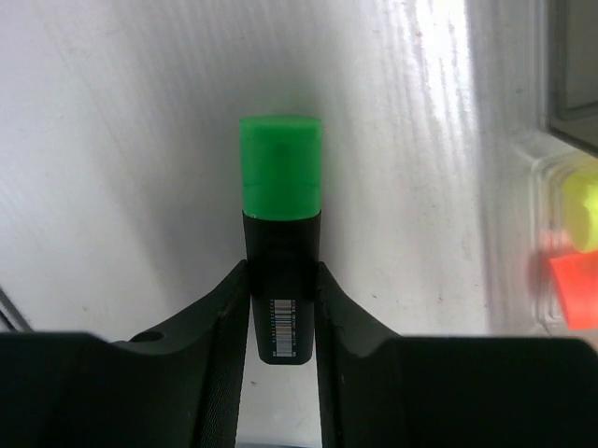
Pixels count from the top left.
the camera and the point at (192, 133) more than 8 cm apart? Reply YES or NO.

YES

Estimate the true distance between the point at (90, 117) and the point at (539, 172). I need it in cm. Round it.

16 cm

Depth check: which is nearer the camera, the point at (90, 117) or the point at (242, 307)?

the point at (242, 307)

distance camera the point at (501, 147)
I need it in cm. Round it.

12 cm

